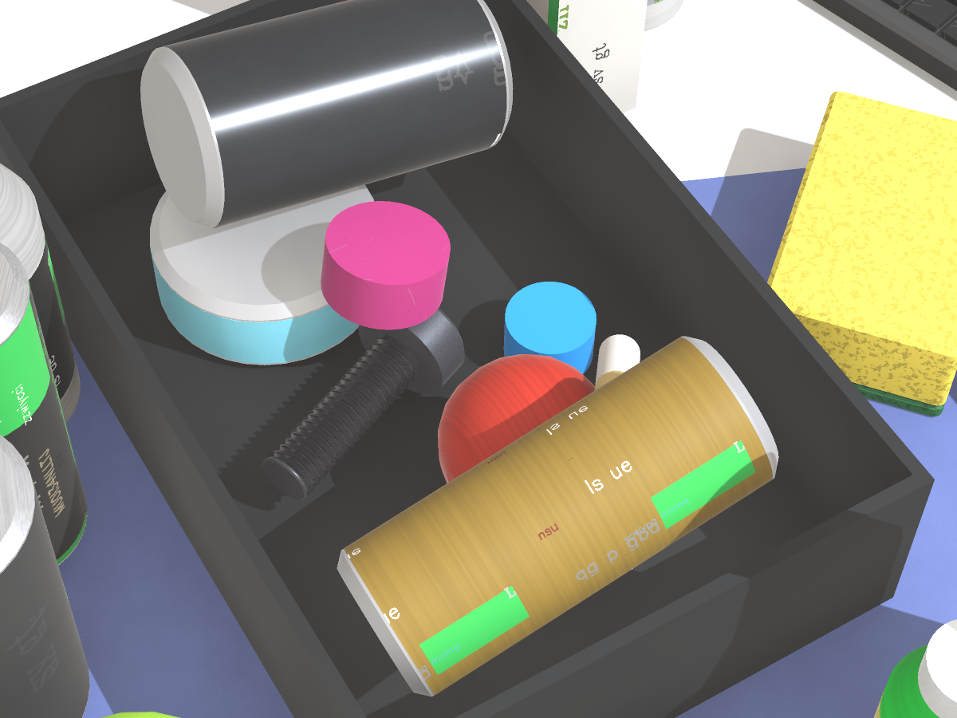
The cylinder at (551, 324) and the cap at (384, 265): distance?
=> About 7.3 centimeters
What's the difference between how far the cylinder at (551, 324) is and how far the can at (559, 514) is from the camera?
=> About 13.6 centimeters
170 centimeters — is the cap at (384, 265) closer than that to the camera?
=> Yep
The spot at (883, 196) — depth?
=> About 76.8 centimeters
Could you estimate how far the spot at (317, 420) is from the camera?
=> About 71.7 centimeters
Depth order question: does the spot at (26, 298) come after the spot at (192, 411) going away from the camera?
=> Nope
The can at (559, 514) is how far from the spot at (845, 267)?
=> About 18.9 centimeters
